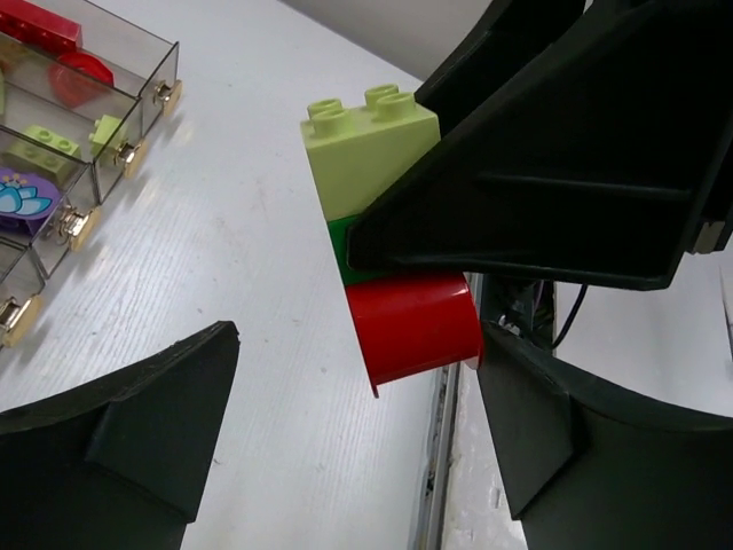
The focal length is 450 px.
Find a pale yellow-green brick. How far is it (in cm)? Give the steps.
Position in the image: (360, 148)
Edges: (311, 165), (439, 130)
Apparent span = √((439 - 311)² + (165 - 130)²) = 133 px
Actual span ≈ 3.2 cm
Distance from the camera = focal length · actual span / apparent span = 450 · 3.2 / 133 = 10.8 cm
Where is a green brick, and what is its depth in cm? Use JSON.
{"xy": [26, 157], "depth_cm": 36.5}
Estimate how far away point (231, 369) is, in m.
0.148
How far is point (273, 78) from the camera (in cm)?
53.6
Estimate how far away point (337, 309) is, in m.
0.454
